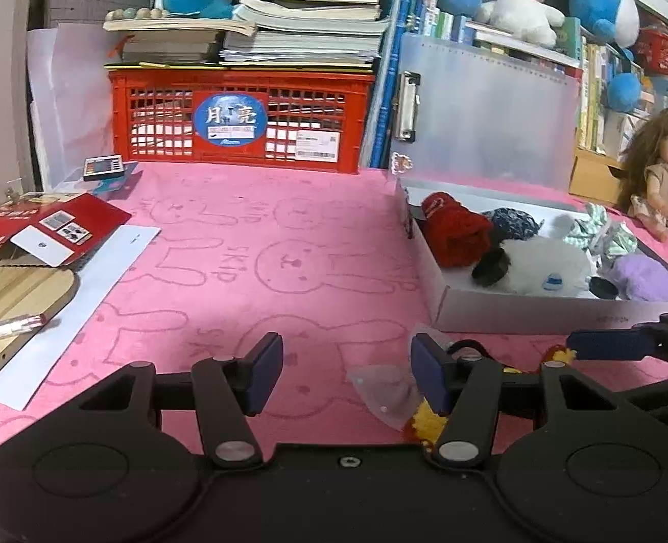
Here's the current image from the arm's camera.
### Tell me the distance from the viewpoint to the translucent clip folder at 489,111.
about 508 mm

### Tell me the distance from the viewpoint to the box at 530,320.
about 237 mm

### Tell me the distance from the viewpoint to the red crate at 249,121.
about 496 mm

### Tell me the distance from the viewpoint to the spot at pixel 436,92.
about 486 mm

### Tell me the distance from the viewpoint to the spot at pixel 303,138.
about 508 mm

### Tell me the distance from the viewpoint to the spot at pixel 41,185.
about 353 mm

